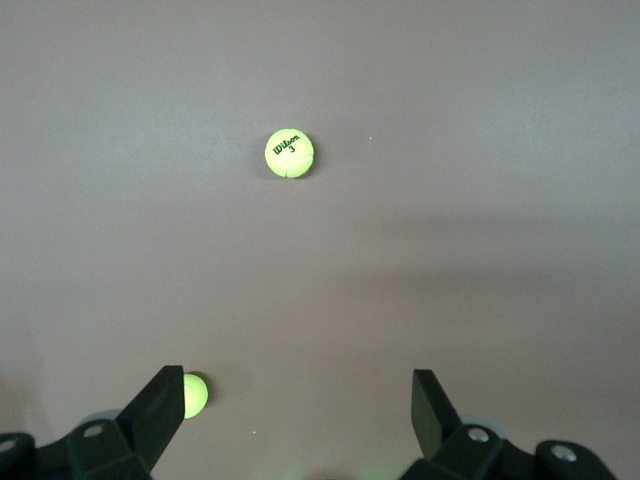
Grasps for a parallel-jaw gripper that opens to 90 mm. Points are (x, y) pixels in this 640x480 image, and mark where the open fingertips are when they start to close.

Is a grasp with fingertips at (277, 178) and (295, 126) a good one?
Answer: Yes

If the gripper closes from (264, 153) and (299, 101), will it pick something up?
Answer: No

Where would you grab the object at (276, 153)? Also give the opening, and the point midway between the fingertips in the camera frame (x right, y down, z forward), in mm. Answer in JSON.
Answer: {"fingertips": [[274, 180], [306, 128]], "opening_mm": 87, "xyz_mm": [-47, -129, 556]}

